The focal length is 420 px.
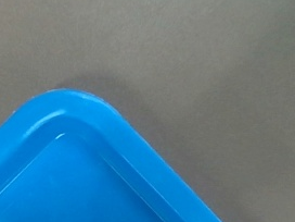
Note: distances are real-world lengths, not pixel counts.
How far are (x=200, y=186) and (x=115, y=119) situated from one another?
0.242 feet

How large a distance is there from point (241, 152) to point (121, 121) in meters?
0.082

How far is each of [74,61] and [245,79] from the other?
3.94 inches

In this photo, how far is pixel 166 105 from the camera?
0.253m

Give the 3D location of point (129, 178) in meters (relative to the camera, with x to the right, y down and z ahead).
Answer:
(-0.010, 0.038, 0.237)

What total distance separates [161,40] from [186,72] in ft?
0.076

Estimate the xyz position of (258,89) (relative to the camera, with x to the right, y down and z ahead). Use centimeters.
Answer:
(6.4, -1.1, 25.9)

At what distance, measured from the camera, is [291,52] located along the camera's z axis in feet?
0.854

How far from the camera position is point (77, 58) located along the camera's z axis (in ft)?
0.811

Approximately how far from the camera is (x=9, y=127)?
0.686 ft

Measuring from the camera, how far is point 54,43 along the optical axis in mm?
245

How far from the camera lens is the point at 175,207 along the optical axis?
22.3 cm

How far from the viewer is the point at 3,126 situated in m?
0.209

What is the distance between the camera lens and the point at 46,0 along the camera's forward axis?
0.245 m

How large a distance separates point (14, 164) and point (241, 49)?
146mm

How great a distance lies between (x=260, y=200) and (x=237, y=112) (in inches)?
2.19

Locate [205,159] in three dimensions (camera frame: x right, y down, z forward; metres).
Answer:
(0.034, 0.029, 0.256)

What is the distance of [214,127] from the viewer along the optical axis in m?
0.257
